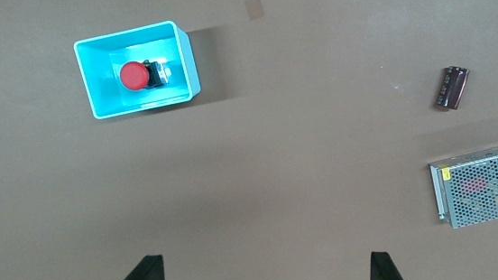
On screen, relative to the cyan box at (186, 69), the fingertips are lower.
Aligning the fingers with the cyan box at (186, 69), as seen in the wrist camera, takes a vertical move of 117 mm up.
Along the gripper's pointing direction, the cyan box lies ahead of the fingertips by 323 mm.
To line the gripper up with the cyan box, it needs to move 134 mm left.
